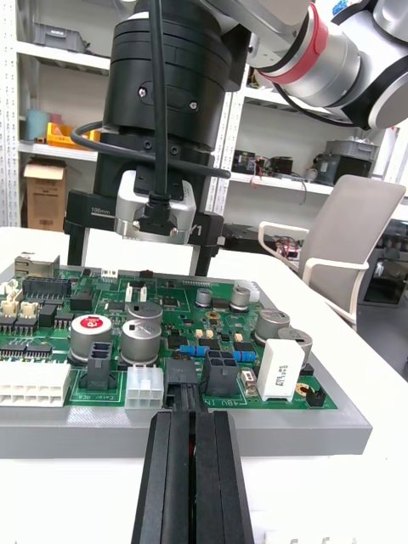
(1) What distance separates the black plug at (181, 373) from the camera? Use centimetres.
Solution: about 14.8 cm
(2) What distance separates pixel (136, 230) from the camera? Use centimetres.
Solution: about 17.1 cm
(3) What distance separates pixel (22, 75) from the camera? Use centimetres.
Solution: about 215.1 cm
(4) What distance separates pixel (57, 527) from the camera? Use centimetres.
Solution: about 13.6 cm
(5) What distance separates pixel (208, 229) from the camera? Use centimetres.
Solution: about 23.9 cm
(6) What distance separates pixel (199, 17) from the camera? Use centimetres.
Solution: about 20.6 cm
